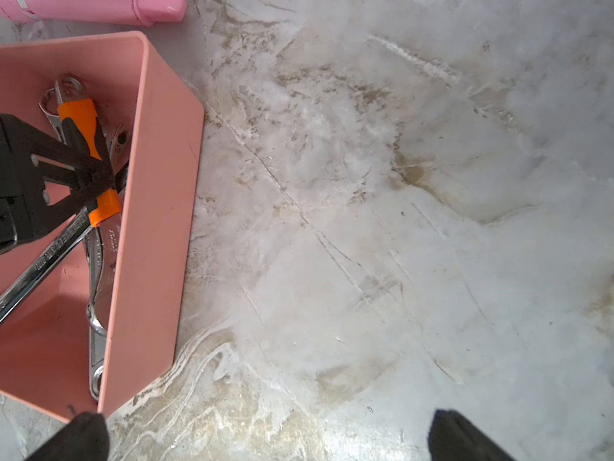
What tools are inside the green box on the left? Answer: The box is pink, not green; it holds metal wrenches and an orange-and-black handled tool.
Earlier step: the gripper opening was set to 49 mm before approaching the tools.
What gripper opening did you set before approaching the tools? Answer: 49 mm
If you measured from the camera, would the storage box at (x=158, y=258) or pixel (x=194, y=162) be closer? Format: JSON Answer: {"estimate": "storage box at (x=158, y=258)"}
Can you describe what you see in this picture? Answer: A pink open box holding metal wrenches and an orange-and-black handled tool sits on a grey marbled surface, with part of a bright pink object at the top edge.
